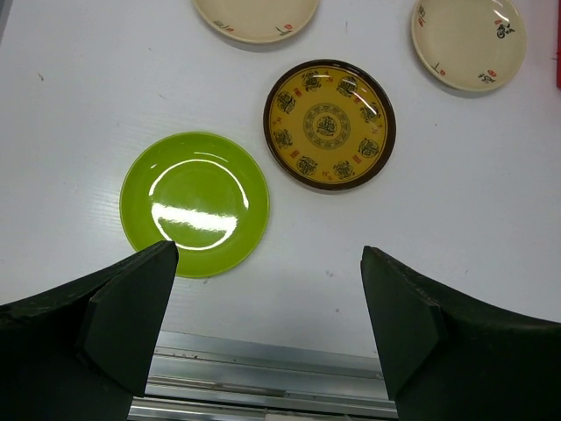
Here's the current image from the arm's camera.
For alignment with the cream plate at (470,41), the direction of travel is right.
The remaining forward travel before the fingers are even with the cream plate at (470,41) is thirty-six centimetres.
